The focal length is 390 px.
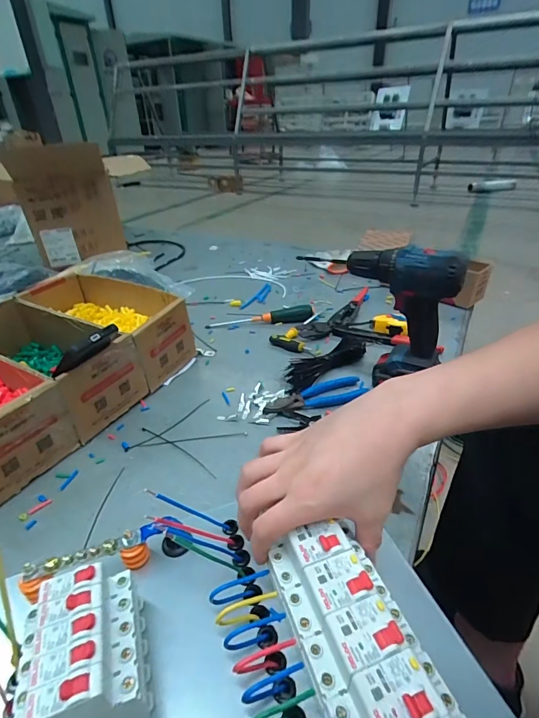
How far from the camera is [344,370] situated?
652mm

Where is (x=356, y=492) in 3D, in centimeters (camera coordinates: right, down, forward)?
(6.6, 10.2, 29.8)

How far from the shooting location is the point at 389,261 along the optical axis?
531 millimetres

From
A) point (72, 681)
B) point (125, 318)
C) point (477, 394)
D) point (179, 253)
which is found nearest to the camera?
point (72, 681)

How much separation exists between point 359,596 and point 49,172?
117.8cm

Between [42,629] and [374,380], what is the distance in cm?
49.5

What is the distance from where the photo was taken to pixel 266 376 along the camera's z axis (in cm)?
64.8

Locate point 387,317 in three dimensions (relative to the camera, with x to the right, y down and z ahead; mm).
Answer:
(227, -80, 743)

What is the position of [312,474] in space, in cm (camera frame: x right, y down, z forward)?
(3.4, 9.1, 30.7)

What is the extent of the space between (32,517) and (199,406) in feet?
0.807

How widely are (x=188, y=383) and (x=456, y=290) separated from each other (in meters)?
0.423

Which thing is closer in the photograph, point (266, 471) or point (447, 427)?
point (447, 427)

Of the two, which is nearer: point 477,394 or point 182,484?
point 477,394

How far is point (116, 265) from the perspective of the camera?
916mm

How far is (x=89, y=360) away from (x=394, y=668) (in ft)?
1.467

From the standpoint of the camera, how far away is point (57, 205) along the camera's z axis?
3.479 feet

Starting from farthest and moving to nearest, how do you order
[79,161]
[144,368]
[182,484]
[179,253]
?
1. [179,253]
2. [79,161]
3. [144,368]
4. [182,484]

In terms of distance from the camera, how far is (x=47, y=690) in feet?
0.774

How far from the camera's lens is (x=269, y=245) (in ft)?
4.345

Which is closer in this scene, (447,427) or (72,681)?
(72,681)

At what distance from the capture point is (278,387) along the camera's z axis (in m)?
0.620

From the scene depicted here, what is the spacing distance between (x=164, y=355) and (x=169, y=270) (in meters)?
0.667

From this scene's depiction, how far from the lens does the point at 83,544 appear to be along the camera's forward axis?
417 millimetres
